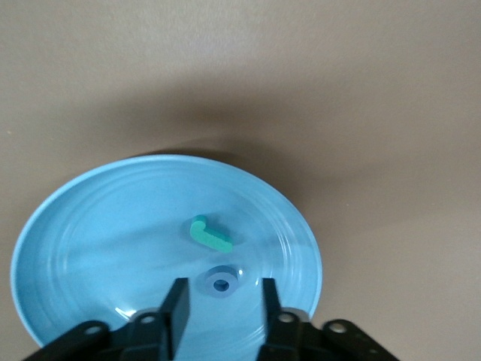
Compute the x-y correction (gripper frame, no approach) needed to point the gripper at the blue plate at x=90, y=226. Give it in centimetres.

left 8.7, up 3.3

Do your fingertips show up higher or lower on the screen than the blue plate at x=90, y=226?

lower

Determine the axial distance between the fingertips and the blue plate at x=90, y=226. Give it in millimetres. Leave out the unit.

24

